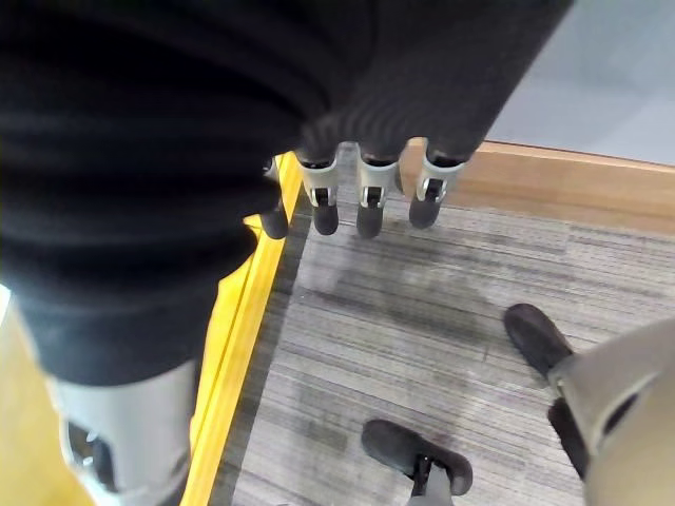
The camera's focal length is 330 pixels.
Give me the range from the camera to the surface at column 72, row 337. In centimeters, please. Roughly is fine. about 6 cm
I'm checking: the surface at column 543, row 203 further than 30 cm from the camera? yes
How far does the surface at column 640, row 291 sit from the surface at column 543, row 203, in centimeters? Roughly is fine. about 19 cm
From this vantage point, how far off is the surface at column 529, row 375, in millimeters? about 529 mm
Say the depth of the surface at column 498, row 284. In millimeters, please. about 553 mm
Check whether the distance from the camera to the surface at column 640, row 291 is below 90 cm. yes
